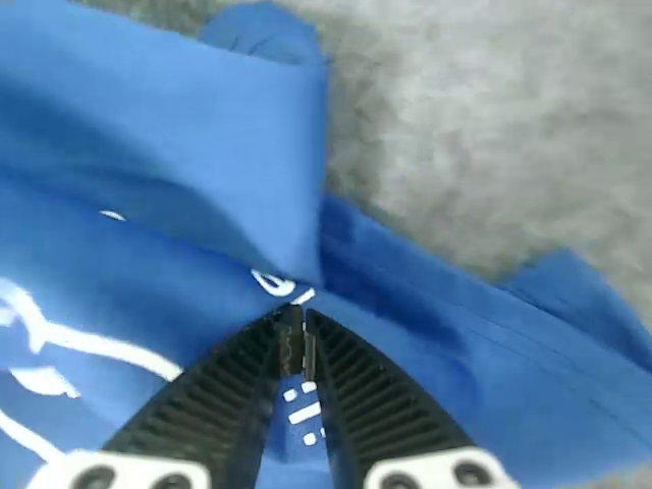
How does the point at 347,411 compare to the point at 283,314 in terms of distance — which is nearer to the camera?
the point at 347,411

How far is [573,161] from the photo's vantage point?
0.134 metres

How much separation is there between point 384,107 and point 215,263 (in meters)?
0.065

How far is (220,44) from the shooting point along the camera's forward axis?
12.1cm

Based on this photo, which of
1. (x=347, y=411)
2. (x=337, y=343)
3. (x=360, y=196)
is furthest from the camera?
(x=360, y=196)

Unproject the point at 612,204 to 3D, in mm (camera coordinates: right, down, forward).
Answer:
(83, -12, 139)

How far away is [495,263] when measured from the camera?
14.5 centimetres

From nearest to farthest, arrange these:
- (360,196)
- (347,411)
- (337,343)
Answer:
(347,411), (337,343), (360,196)

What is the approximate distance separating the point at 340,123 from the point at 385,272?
0.044 metres

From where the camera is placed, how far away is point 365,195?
0.452 feet

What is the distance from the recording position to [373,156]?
0.437ft

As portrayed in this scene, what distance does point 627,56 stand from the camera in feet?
0.403

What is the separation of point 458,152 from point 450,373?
67 mm

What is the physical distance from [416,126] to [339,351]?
0.066 metres

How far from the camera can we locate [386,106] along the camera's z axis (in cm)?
12.8

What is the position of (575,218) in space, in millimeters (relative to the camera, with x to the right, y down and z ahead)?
(73, -8, 141)

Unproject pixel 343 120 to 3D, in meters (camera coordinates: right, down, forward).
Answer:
(0.002, -0.035, 0.129)

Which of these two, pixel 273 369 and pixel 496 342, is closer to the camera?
pixel 273 369

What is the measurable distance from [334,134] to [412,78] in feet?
0.085

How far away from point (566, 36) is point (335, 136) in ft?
0.217

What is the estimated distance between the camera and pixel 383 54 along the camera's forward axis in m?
0.123

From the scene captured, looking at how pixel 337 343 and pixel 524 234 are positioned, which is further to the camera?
pixel 524 234

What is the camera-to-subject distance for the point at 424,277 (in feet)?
0.437
